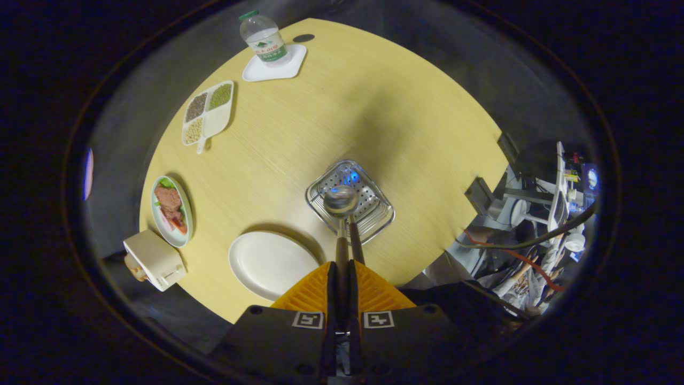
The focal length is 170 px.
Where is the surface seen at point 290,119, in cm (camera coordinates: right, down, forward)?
(-10.6, -17.4, 28.9)

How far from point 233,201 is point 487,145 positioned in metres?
0.56

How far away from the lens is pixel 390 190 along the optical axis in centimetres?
29.8

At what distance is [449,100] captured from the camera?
258 mm

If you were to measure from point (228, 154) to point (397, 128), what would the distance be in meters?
0.35

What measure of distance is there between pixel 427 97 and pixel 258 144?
0.35 meters

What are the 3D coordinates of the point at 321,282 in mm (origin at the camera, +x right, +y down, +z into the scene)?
(-16, 63, 104)

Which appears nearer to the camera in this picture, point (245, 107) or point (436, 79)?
point (436, 79)

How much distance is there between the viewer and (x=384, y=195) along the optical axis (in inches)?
11.76

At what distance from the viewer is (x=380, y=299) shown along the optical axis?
8.3 cm

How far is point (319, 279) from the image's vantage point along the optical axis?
10.8cm

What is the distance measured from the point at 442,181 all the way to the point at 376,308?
11.35 inches

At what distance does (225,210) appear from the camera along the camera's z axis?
1.047 ft

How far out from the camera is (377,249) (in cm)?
31.6

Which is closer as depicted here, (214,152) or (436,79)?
(436,79)

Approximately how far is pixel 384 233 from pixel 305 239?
0.15 m

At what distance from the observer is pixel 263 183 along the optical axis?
309 millimetres

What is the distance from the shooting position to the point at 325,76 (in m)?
0.27

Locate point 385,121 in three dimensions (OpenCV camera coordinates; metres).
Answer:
(0.069, -0.159, 0.280)

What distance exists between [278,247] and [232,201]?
0.15 meters
